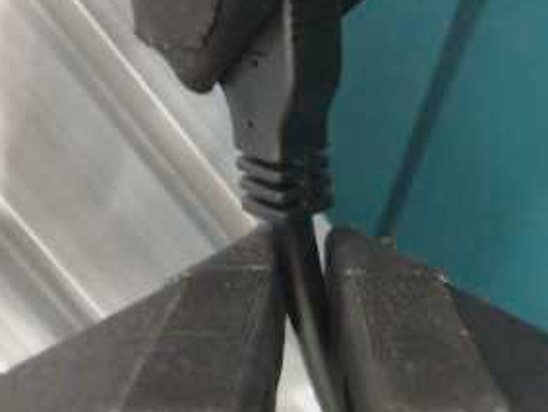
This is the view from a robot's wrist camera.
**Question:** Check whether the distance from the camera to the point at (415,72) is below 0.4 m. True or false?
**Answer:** true

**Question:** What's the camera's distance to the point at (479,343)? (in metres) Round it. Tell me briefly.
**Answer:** The estimated depth of the point at (479,343) from the camera is 0.10 m.

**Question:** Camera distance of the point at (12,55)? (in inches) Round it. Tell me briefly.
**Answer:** The point at (12,55) lies at roughly 8 in from the camera.

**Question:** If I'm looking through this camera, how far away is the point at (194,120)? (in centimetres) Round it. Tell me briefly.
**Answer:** Seen from the camera, the point at (194,120) lies at a depth of 22 cm.

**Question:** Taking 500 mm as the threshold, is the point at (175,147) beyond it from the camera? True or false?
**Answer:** false

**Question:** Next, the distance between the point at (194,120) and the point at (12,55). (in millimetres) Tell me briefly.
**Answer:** Going straight from the point at (194,120) to the point at (12,55) covers 33 mm.

